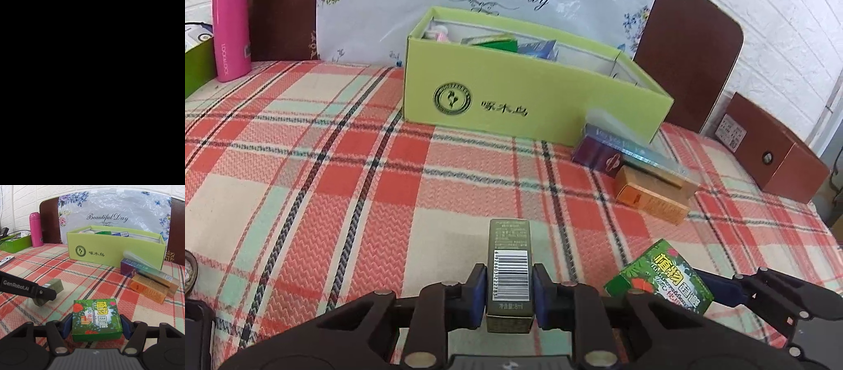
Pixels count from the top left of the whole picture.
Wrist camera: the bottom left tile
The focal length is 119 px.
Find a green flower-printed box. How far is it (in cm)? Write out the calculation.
Pixel: (97, 319)
Opposite edges: (72, 321), (120, 319)
Size in the image = sqrt((120 - 72)^2 + (321 - 319)^2) = 48 px
True size: about 5.2 cm
Distance from the camera = focal length * true size / size in the image = 119 * 5.2 / 48 = 12.9 cm
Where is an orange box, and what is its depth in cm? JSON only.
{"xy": [148, 287], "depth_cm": 21.7}
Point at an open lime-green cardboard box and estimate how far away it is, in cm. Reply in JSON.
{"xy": [114, 254], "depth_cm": 29.9}
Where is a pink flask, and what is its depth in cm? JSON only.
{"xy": [36, 230], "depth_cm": 51.8}
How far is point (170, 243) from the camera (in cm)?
34.5
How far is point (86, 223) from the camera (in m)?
0.451
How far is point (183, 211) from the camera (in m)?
0.256
